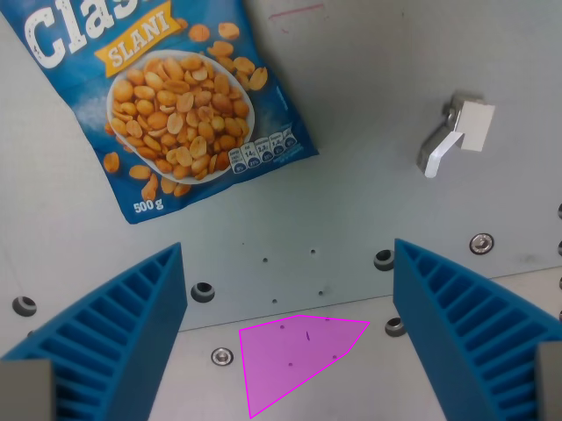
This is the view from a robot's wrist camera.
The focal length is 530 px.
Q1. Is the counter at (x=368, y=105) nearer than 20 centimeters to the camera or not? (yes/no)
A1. no

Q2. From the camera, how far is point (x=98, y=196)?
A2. approx. 44.9 centimeters

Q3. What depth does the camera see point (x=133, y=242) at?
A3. approx. 47.0 centimeters

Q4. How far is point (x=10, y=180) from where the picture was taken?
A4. approx. 44.1 centimeters

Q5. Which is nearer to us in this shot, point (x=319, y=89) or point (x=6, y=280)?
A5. point (x=319, y=89)

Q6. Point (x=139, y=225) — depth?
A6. approx. 46.2 centimeters

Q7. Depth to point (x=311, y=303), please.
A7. approx. 50.6 centimeters

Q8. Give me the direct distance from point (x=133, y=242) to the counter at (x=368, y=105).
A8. approx. 23.3 centimeters

